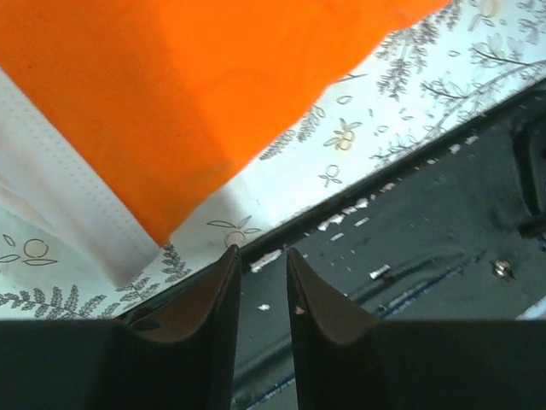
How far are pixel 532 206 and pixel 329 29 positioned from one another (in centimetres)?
15.3

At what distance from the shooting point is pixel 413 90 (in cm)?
16.8

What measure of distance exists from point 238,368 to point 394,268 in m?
0.089

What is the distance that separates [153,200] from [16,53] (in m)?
0.052

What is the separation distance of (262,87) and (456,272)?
0.144m

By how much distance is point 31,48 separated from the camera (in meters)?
0.092

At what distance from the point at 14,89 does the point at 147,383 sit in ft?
0.277

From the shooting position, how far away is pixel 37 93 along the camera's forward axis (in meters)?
0.095

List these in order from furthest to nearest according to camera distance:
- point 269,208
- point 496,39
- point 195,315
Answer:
point 496,39 > point 269,208 > point 195,315

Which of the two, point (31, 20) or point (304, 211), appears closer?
point (31, 20)

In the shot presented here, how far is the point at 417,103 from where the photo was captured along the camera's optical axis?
17.0 cm

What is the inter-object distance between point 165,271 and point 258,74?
0.083 m

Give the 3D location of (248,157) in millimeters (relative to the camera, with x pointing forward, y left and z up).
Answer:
(135, 9, 17)

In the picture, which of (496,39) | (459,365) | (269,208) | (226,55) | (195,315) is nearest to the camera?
(459,365)

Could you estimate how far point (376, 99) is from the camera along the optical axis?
16.3cm

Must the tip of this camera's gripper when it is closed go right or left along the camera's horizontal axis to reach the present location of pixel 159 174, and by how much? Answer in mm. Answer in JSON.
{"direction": "left", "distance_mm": 33}

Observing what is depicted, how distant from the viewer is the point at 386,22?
0.476 feet

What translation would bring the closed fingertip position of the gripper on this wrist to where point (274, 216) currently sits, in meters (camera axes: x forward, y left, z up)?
(0.008, -0.004, 0.015)

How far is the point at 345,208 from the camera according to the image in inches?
6.60

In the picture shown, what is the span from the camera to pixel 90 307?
13.9cm

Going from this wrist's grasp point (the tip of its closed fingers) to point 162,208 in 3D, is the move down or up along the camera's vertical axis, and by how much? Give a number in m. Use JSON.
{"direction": "up", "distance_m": 0.019}

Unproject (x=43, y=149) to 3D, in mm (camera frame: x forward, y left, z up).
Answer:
(96, 61, 15)

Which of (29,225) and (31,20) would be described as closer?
(31,20)

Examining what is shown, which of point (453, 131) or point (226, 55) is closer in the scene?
point (226, 55)

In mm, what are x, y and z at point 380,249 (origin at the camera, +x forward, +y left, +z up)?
(178, -52, -22)

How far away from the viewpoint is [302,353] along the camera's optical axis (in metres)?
0.089

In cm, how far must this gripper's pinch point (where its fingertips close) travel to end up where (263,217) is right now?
1.7
